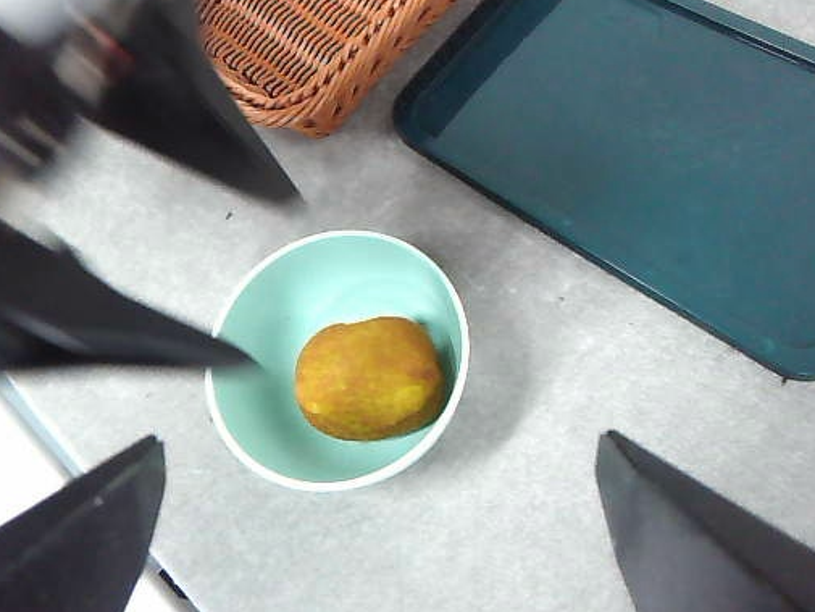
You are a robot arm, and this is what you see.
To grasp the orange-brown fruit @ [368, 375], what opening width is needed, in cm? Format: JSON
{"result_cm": 7}
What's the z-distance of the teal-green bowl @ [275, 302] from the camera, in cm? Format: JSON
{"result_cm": 36}
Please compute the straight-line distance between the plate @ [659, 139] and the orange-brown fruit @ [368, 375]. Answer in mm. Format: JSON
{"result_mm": 202}
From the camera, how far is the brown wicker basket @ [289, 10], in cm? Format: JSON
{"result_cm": 47}
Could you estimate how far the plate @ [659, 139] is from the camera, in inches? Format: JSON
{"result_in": 15}
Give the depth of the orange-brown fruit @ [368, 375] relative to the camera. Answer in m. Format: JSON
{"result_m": 0.32}
